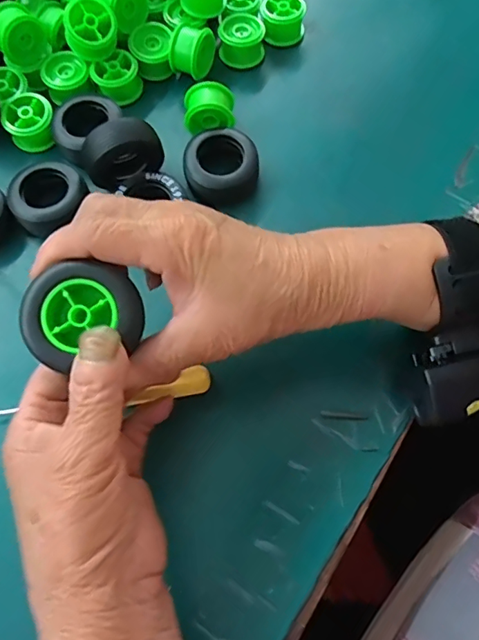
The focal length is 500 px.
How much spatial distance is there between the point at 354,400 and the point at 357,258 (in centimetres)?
9.5

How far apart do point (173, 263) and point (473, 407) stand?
0.165 meters

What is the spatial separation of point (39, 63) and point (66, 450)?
30.7 cm

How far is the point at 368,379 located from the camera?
0.287 m

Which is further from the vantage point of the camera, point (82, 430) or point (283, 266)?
point (283, 266)

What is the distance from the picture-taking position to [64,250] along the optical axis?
0.675ft

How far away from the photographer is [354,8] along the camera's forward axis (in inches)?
15.74

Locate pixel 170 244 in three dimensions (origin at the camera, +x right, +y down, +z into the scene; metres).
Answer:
(-0.028, -0.031, 0.204)

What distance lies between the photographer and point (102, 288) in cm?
20.6

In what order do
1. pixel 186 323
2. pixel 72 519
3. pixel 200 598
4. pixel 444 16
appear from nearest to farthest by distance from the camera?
pixel 72 519
pixel 186 323
pixel 200 598
pixel 444 16

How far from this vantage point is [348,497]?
258 millimetres

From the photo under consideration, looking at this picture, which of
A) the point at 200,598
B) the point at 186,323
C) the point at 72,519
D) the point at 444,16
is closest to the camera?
the point at 72,519

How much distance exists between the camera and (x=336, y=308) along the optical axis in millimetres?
224

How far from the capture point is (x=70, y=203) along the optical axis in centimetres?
31.5

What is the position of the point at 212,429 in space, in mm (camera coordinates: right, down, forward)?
(-15, 60, 272)

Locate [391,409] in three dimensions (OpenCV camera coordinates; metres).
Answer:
(0.085, 0.050, 0.277)

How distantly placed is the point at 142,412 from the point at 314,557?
11.3 centimetres

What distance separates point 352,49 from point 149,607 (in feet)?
1.304

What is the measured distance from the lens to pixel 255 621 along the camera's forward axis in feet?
0.781

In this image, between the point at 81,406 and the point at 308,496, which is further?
the point at 308,496

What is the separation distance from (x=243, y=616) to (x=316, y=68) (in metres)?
0.376

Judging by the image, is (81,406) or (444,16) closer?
(81,406)

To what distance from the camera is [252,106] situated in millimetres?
373
